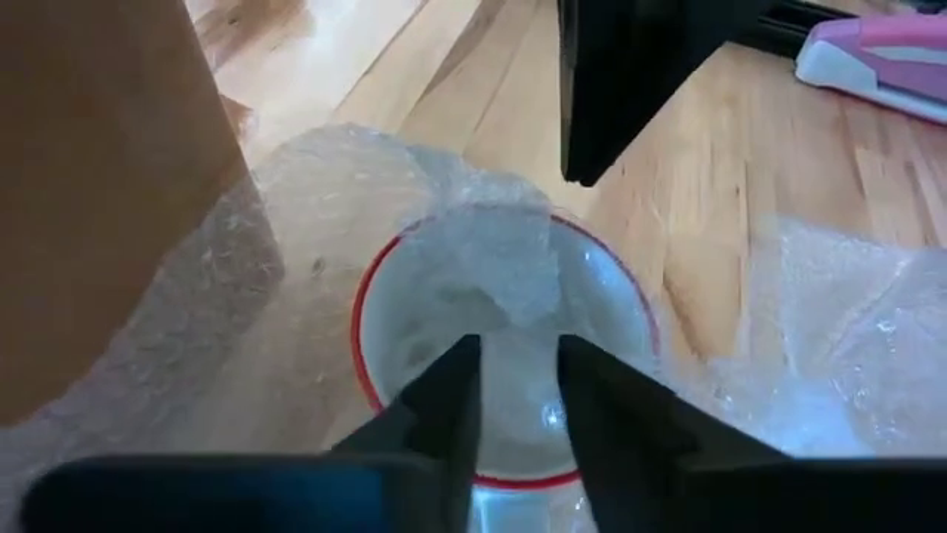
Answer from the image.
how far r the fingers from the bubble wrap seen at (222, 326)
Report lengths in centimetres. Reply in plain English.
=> The bubble wrap seen at (222, 326) lies roughly 17.7 cm from the fingertips.
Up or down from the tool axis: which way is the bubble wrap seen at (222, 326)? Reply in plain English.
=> To aim directly at the bubble wrap seen at (222, 326), the end effector must shift, in its own frame, down.
